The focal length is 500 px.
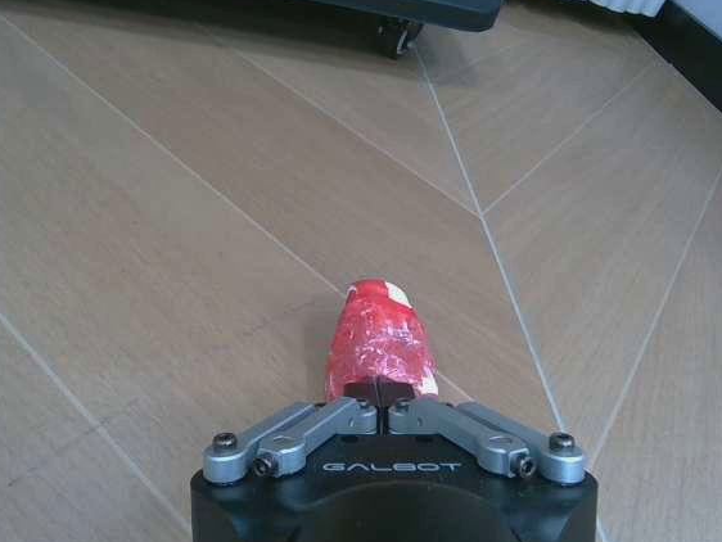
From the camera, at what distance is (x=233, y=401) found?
24.5cm

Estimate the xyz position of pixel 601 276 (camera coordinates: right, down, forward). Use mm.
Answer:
(188, 5, 395)

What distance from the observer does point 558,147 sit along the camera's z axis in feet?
1.72

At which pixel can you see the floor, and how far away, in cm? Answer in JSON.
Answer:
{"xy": [139, 221], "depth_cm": 30.6}

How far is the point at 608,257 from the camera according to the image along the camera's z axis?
41.5 cm

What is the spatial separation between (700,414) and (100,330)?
14.35 inches

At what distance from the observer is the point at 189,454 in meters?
0.22

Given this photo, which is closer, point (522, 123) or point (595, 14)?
point (522, 123)

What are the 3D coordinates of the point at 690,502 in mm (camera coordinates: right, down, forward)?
(182, 129, 279)

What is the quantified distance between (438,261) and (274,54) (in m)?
0.28

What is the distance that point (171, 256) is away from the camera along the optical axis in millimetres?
295

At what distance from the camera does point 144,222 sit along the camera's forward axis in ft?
1.00

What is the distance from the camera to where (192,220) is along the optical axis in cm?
31.9

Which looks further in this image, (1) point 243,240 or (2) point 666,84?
(2) point 666,84

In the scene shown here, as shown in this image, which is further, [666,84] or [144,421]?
[666,84]

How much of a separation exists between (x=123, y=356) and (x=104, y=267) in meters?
0.06

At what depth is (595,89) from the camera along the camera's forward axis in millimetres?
663

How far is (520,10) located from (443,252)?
0.62m
